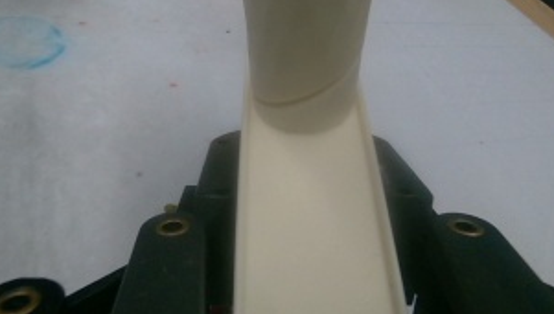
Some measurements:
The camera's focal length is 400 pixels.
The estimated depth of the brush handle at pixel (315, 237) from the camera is 76 mm.
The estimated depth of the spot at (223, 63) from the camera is 226 mm.
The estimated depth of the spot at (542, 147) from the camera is 236 mm.
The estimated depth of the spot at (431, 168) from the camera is 205 mm.
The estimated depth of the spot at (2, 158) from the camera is 156 mm.
